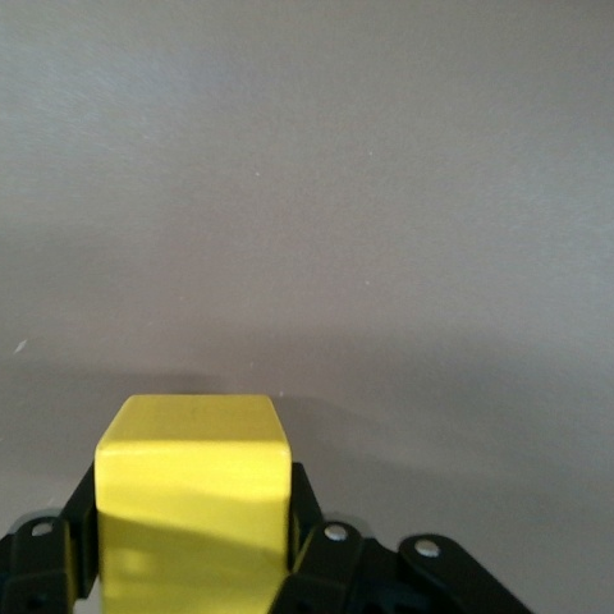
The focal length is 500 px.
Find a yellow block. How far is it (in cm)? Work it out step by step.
Pixel: (193, 467)
Edges: (96, 504), (287, 504)
Apparent span = 287 - 96 = 191 px
Real span ≈ 4.9 cm
Depth = focal length * real span / apparent span = 500 * 4.9 / 191 = 12.8 cm
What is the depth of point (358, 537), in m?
0.11
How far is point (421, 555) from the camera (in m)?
0.10
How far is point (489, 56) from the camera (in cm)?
17.9
